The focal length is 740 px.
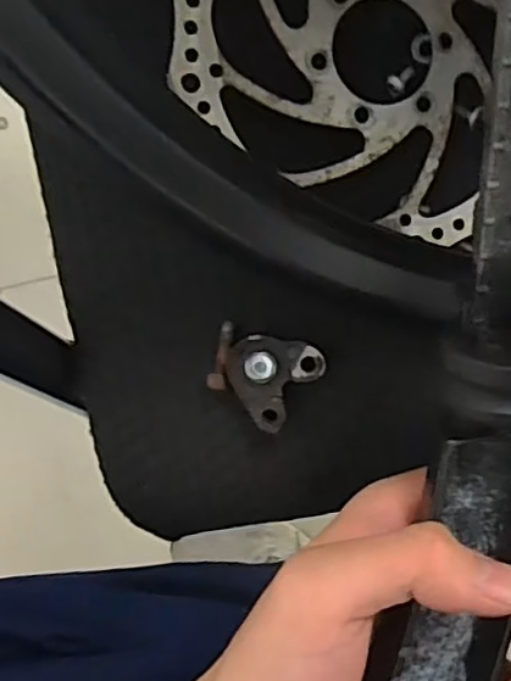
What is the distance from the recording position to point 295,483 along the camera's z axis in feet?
1.01

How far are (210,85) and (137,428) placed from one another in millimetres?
139

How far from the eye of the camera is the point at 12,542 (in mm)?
830

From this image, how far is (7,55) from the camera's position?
8.37 inches

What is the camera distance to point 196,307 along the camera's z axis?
304 millimetres

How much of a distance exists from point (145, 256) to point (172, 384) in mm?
52

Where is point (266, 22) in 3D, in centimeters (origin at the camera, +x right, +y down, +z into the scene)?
(0.7, -11.4, 28.5)

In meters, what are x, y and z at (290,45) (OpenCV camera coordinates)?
(0.016, -0.107, 0.286)

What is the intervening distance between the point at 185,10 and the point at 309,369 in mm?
136

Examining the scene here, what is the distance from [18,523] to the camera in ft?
2.75

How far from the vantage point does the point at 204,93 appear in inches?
11.33

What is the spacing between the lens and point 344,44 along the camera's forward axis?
0.28 metres

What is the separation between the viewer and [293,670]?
0.18m

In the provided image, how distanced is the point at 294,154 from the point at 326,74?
0.03 metres

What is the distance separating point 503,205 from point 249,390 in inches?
5.58

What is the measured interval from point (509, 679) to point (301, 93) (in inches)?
8.54

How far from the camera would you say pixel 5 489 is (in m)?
0.84

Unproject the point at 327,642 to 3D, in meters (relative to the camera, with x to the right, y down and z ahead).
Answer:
(0.018, 0.077, 0.179)
